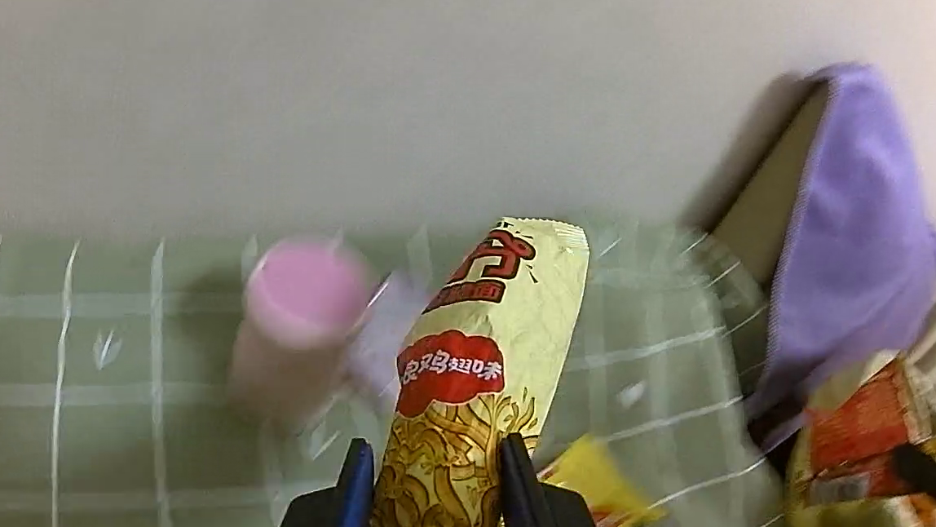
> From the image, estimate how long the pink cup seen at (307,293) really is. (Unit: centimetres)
8.0 centimetres or so.
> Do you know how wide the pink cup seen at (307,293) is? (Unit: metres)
Close to 0.043 metres.
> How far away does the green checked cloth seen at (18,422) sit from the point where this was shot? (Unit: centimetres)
Close to 16.0 centimetres.
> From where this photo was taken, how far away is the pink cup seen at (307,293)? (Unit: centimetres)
The pink cup seen at (307,293) sits about 19.2 centimetres away.
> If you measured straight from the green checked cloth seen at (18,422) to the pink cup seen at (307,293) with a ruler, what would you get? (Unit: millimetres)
Just about 144 millimetres.
